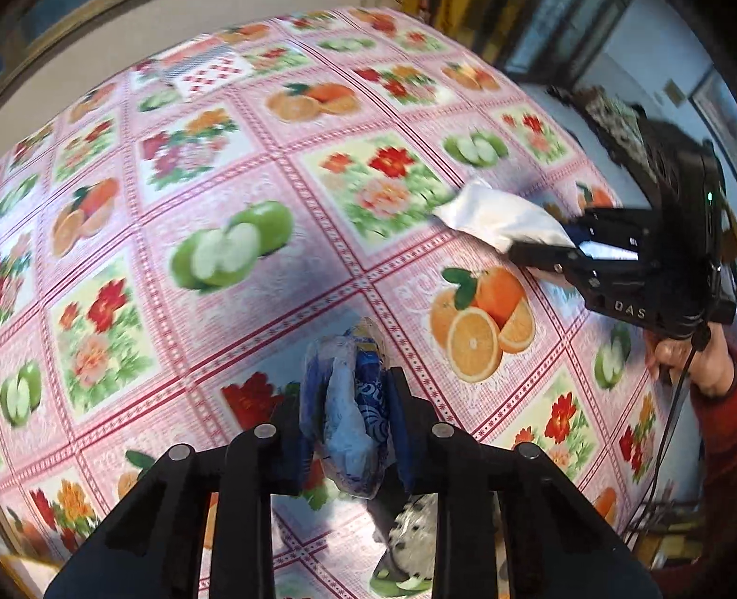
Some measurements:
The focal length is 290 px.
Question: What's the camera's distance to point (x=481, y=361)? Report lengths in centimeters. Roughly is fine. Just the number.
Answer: 18

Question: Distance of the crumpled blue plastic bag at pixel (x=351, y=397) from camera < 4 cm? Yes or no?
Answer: No

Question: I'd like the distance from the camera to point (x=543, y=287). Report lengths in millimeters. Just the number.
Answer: 210

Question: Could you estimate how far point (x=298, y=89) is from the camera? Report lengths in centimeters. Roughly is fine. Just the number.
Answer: 23

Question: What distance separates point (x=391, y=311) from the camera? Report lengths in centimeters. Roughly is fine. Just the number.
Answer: 18

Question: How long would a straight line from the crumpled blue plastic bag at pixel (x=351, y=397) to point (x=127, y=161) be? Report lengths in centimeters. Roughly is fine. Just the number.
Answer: 28

